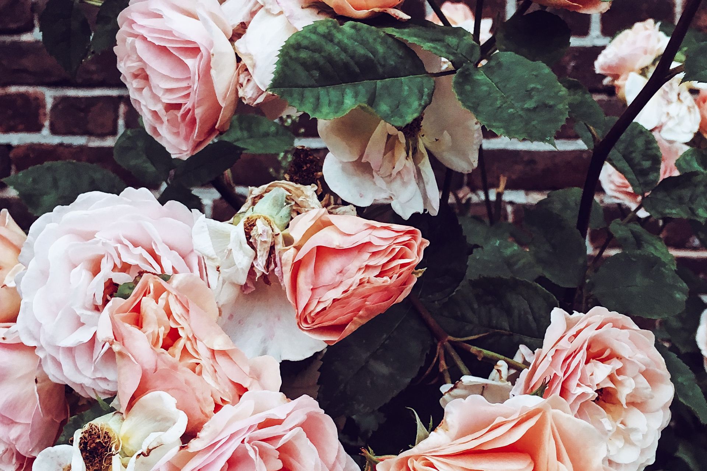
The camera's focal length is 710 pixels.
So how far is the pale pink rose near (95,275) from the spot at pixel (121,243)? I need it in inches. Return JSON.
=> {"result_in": 0.8}
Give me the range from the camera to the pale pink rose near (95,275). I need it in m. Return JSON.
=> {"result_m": 0.323}
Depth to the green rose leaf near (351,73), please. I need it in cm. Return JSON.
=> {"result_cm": 30.8}
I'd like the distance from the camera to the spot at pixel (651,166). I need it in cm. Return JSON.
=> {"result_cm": 43.8}
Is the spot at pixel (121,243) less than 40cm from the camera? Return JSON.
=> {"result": true}
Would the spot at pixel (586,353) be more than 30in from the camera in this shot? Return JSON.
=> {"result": false}
